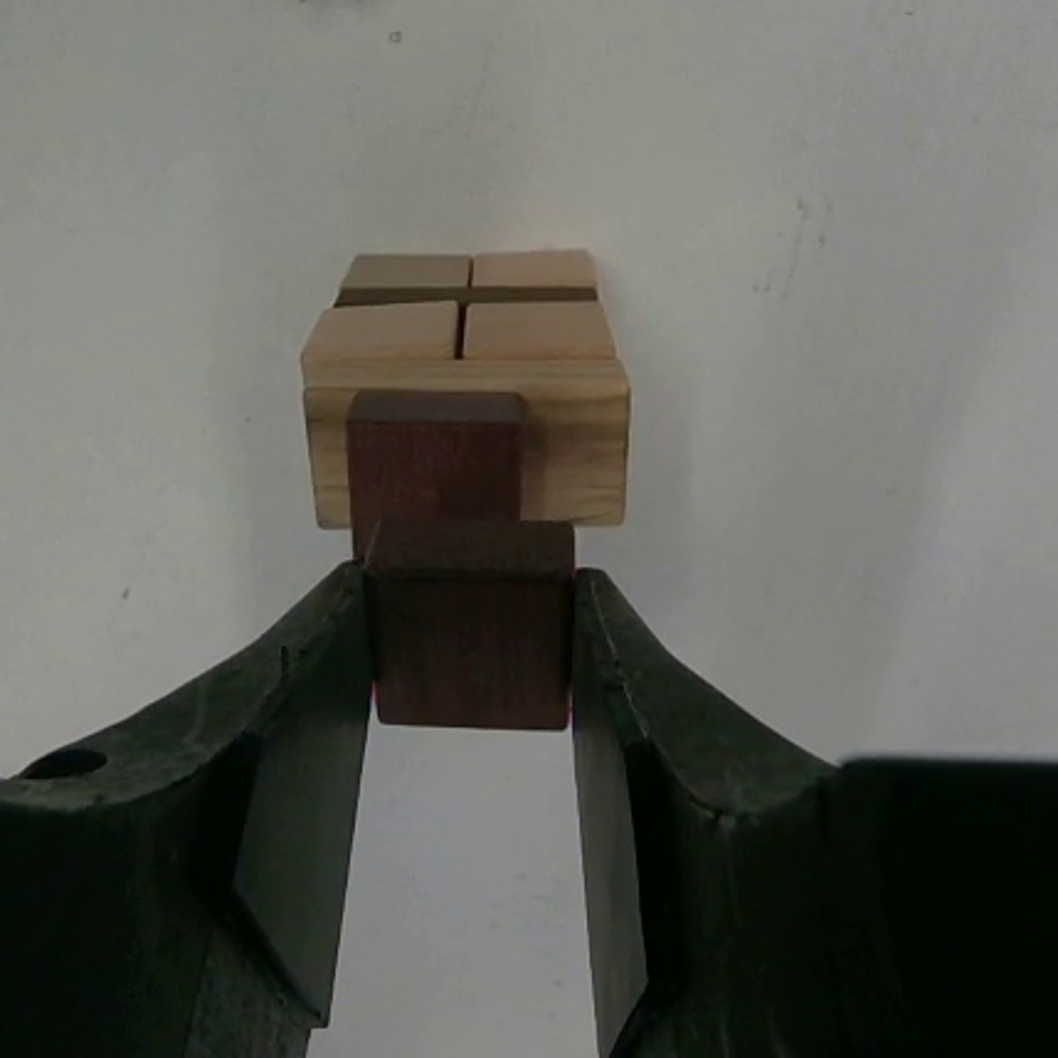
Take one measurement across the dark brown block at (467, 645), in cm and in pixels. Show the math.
Physical size ≈ 3.1 cm
Opposite edges: (466, 725), (471, 523)
Size in pixels = √((471 - 466)² + (725 - 523)²) = 202 px
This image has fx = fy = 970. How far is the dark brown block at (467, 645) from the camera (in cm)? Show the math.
Distance = focal length · physical size / size in pixels = 970 · 3.1 / 202 = 14.9 cm
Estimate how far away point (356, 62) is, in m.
0.23
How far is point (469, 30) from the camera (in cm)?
22.9
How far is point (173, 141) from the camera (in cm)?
24.0
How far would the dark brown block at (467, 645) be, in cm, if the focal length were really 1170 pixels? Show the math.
Distance = focal length · physical size / size in pixels = 1170 · 3.1 / 202 = 18.0 cm
